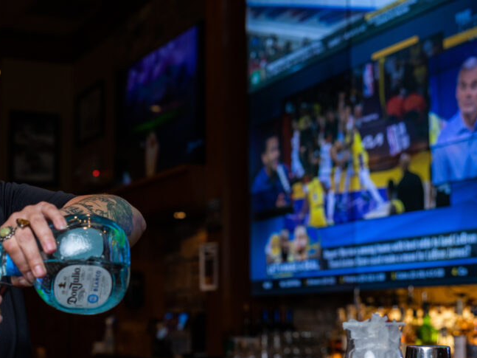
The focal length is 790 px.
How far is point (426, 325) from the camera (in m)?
3.164
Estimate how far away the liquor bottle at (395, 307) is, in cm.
338.3
